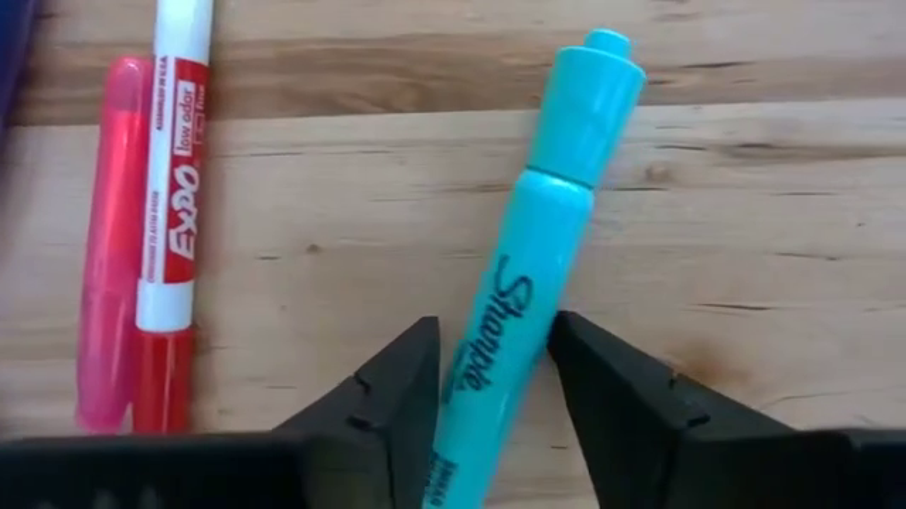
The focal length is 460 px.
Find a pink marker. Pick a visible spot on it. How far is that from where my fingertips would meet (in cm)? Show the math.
Where the fingertips would meet: pixel (504, 332), depth: about 10.9 cm
Pink marker: pixel (106, 241), depth: about 10.0 cm
Forward = object depth - fingertip depth = 10.0 - 10.9 = -0.9 cm
Right of the fingertips: about -8.9 cm
Down from the fingertips: about -2.1 cm
Straight-line distance = sqrt(forward^2 + right^2 + down^2) = sqrt((-0.9)^2 + (-8.9)^2 + (-2.1)^2) = 9.2 cm
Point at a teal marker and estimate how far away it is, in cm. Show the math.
Location: (527, 269)
Opposite edges: (490, 260), (563, 285)
Size in the image = sqrt((563 - 490)^2 + (285 - 260)^2) = 77 px
Real size: about 1.6 cm
Depth = focal length * real size / size in the image = 460 * 1.6 / 77 = 9.6 cm
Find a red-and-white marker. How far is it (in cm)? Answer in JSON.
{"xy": [173, 184], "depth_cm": 9.8}
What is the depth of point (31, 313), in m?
0.113
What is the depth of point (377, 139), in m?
0.103
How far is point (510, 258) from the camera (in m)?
0.094
